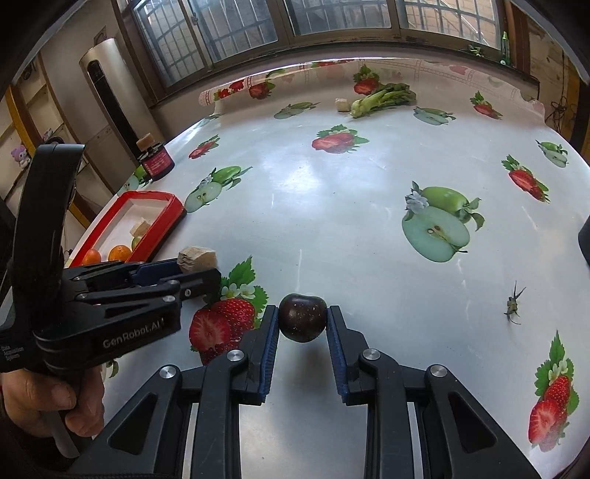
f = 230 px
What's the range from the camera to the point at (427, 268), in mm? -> Approximately 143 millimetres.
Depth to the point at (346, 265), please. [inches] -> Approximately 6.3 inches.
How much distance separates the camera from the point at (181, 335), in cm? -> Approximately 15.6 centimetres.
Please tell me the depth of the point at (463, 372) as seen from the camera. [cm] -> Approximately 9.7 centimetres.
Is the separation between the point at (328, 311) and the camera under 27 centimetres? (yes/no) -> Yes.
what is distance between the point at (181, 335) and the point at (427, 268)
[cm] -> Approximately 19.3 centimetres.
